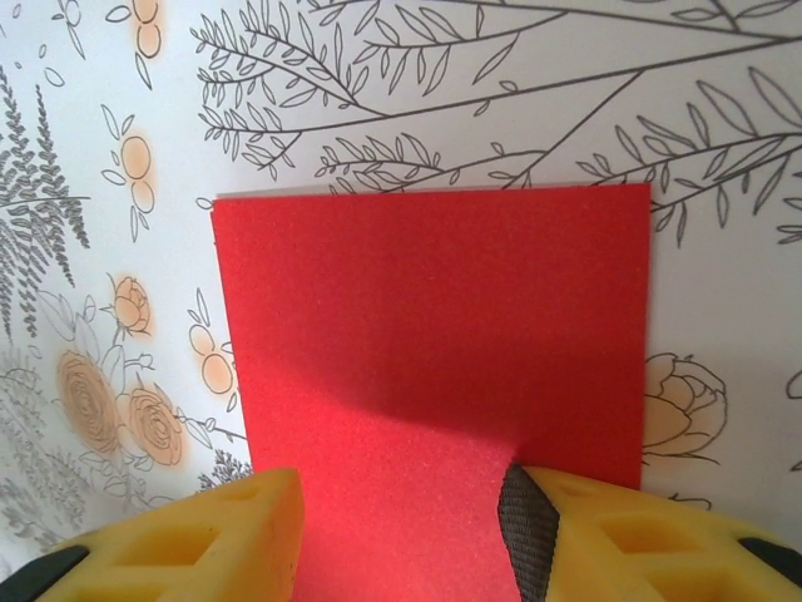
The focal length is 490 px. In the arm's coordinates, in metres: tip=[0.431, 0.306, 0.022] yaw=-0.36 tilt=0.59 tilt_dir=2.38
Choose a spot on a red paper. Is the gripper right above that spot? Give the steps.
Red paper: at (427, 337)
Going straight down, the gripper lands at: (432, 466)
Gap right in the picture ≈ 0.000 m
Gap up in the picture ≈ 0.028 m
Picture right, in the arm's axes = (cos(yaw), sin(yaw)) = (cos(-0.36), sin(-0.36)) = (0.936, -0.352)
Picture up, in the arm's axes = (-sin(yaw), cos(yaw)) = (0.352, 0.936)
Move = gap right · picture right + gap up · picture up = 0.000 · (0.936, -0.352) + 0.028 · (0.352, 0.936) = (0.010, 0.026) m
Goal = tip + move = (0.431, 0.306) + (0.010, 0.026) = (0.441, 0.332) m
Distance to move = √(0.010² + 0.026²) = 0.028 m
Lined up (within 0.02 m)? 0.028 ≥ 0.02, so no
